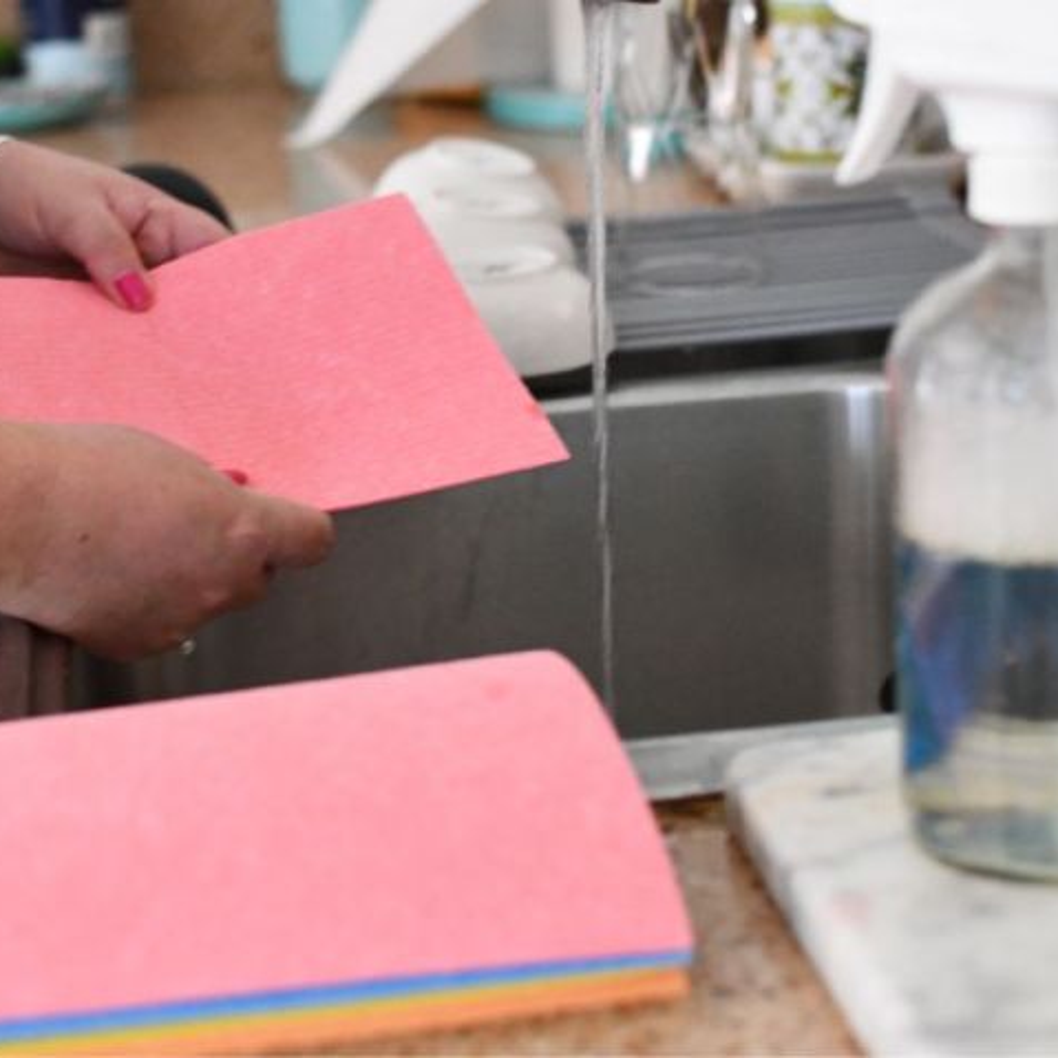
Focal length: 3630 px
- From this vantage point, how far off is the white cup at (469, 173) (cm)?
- Around 176.0 cm.
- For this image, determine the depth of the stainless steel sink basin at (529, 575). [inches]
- Around 61.1 in.
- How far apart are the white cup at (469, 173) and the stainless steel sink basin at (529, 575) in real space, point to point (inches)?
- Around 11.2 in.
